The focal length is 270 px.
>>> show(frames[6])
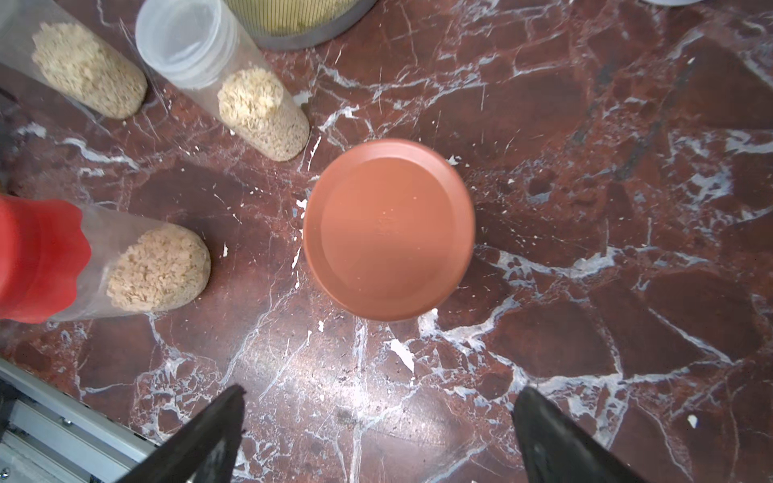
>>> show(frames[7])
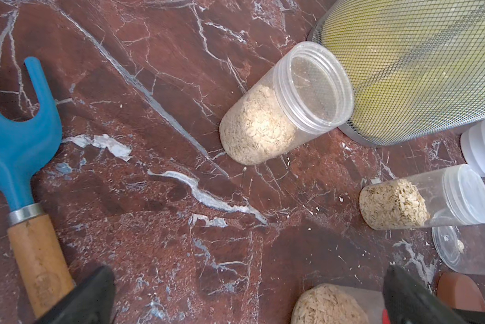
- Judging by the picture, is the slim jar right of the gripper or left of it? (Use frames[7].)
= right
